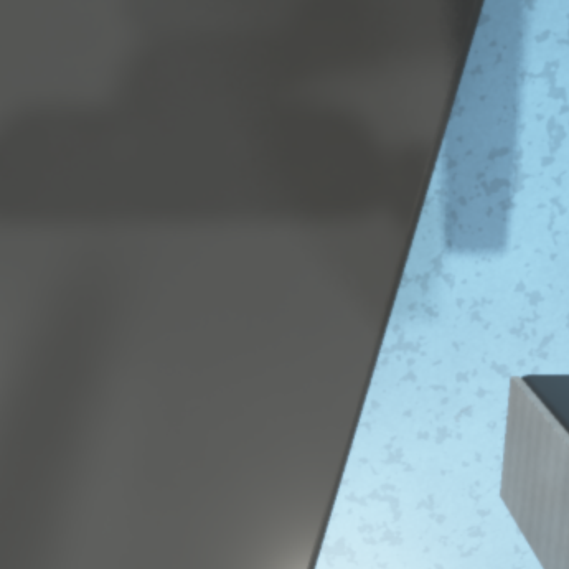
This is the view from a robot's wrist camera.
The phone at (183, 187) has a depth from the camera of 11.9 centimetres.
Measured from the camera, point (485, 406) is 14.6 centimetres away.
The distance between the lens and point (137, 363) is 12.8 centimetres.
